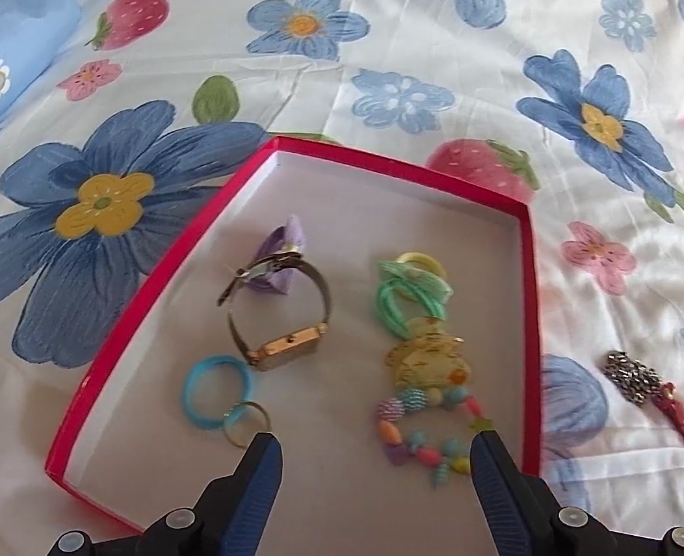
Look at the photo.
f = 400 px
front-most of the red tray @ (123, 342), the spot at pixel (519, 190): the red tray @ (123, 342)
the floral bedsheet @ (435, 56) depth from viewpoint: 45.1 centimetres
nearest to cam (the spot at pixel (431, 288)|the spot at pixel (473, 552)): the spot at pixel (473, 552)
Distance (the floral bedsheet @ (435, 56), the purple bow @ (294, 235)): 36.3 centimetres
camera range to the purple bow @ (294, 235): 24.6 centimetres
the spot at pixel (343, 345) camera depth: 21.8 centimetres
